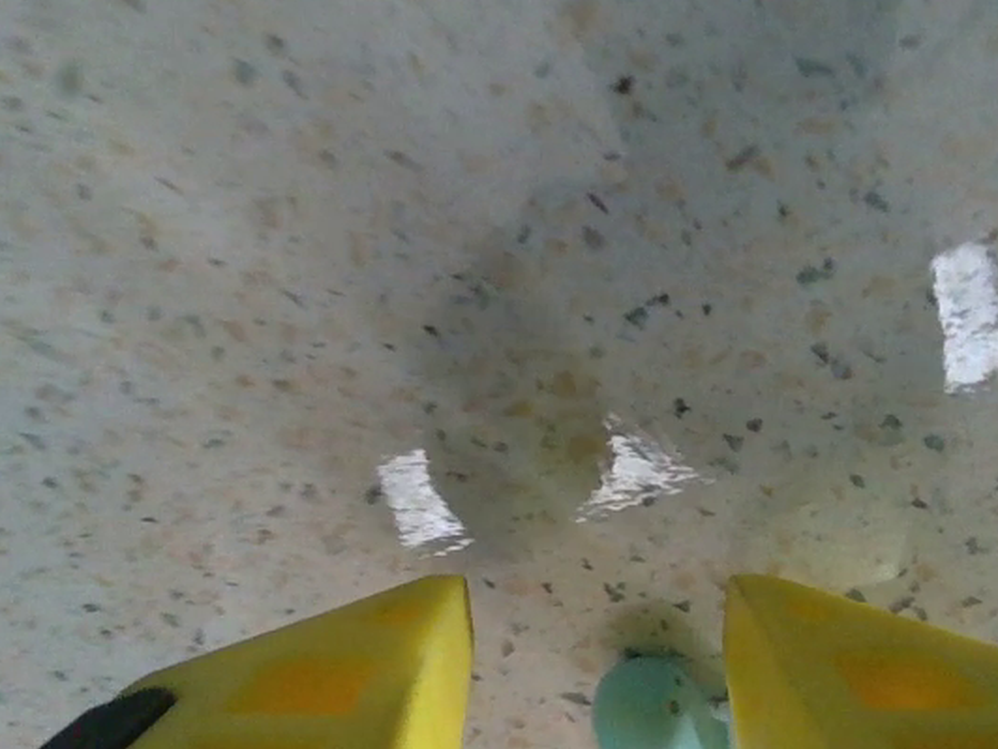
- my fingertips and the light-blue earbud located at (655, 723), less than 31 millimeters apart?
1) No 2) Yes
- 2) Yes
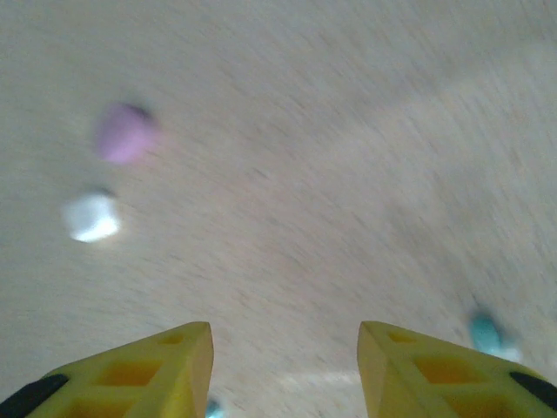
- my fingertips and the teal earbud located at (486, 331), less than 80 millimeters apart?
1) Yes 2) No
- 2) No
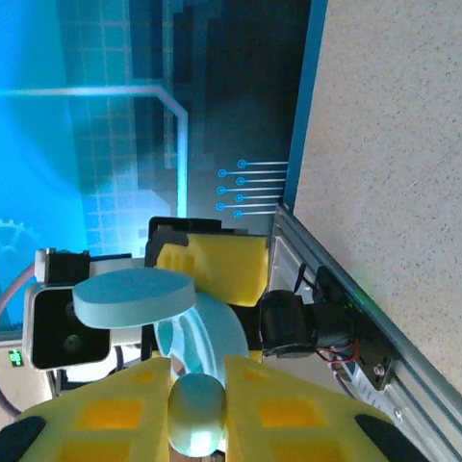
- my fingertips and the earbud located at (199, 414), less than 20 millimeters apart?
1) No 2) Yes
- 2) Yes
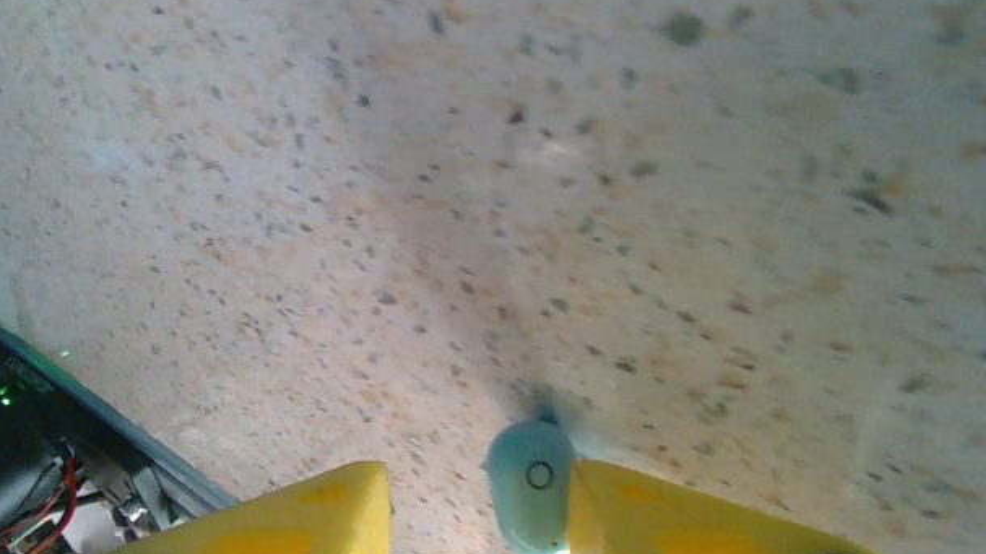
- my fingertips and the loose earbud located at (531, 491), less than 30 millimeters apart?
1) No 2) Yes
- 2) Yes
